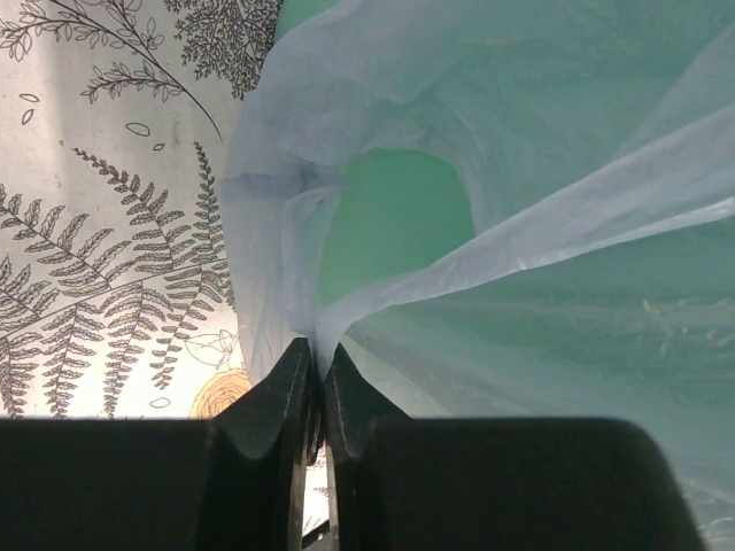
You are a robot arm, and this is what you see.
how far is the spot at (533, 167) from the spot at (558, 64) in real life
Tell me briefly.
Just about 36 millimeters.
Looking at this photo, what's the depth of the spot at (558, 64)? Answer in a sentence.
I'd say 183 millimeters.
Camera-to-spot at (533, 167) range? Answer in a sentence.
The camera is 191 millimeters from the spot at (533, 167).
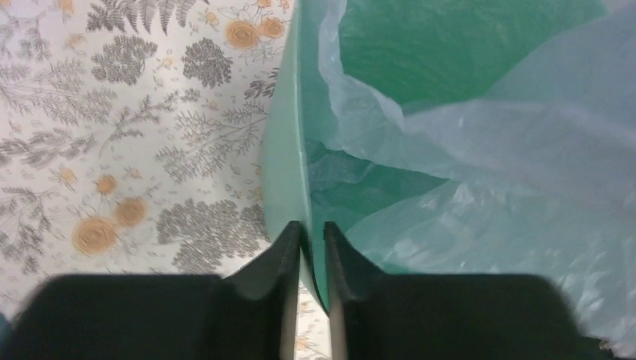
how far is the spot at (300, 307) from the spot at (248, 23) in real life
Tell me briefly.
Just about 358 millimeters.
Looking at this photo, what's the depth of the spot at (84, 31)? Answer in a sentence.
I'd say 358 millimeters.
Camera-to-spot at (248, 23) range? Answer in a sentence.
The camera is 409 millimeters from the spot at (248, 23).
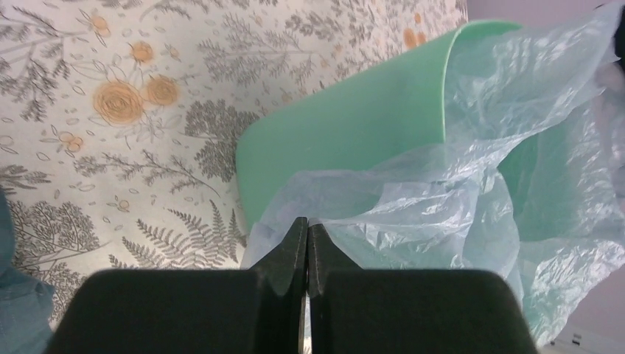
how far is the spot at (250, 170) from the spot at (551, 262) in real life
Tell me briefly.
Just about 261 millimeters.
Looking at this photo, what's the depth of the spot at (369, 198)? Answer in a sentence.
I'd say 159 millimeters.
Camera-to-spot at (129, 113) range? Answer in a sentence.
The camera is 293 millimeters from the spot at (129, 113).
